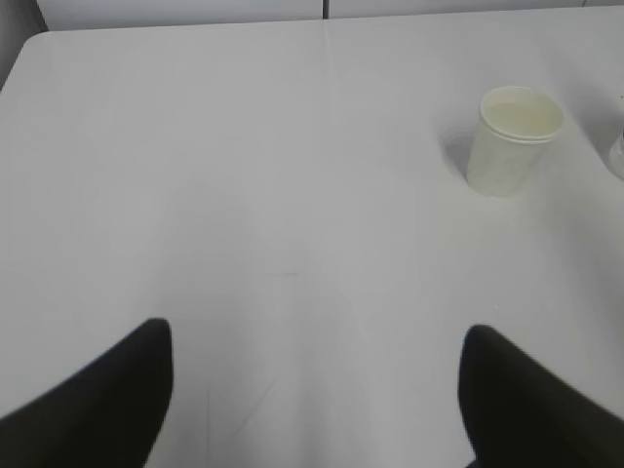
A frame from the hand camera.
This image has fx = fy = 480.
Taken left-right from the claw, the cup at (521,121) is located 6.8 in right.
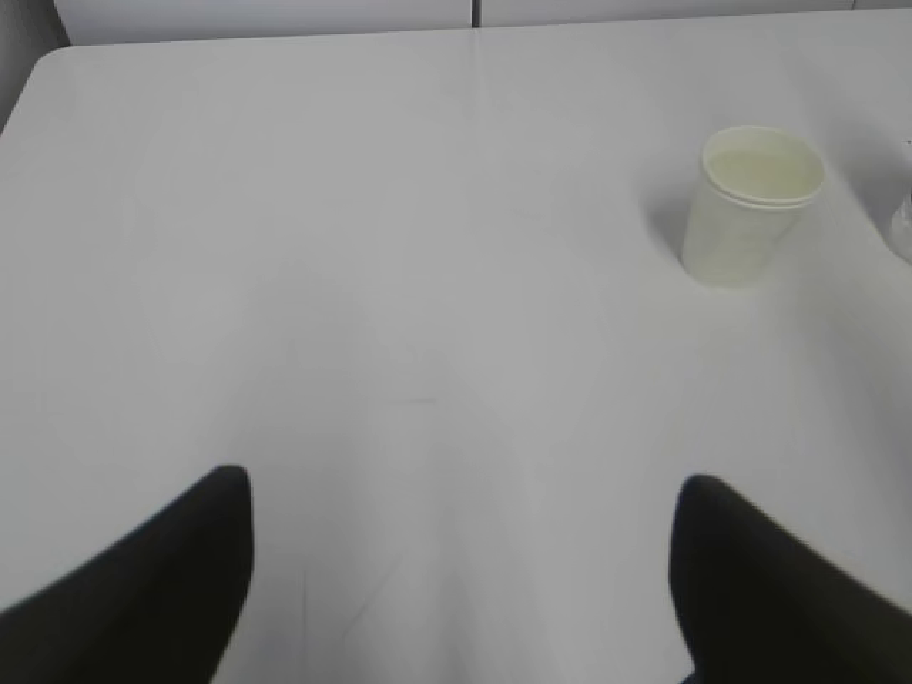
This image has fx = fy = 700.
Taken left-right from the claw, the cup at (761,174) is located 6.8 in right.
